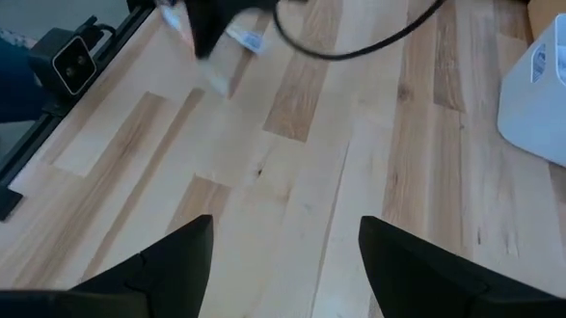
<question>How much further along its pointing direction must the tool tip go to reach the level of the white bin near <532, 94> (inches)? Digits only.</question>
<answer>9.0</answer>
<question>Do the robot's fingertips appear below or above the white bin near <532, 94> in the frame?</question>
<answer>below</answer>
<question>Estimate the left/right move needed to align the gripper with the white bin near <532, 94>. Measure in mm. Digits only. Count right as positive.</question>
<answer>+268</answer>
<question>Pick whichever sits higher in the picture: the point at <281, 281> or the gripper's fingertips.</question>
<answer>the gripper's fingertips</answer>
